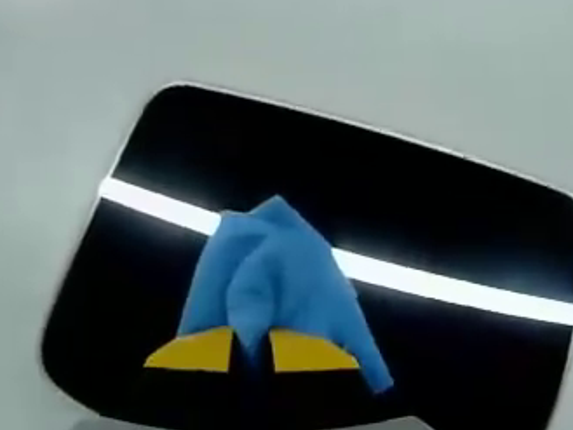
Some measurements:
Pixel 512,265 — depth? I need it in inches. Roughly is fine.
6in

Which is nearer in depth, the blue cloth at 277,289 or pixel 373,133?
the blue cloth at 277,289

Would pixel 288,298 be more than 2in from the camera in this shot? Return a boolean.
true

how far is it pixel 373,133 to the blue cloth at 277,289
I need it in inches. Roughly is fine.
3in

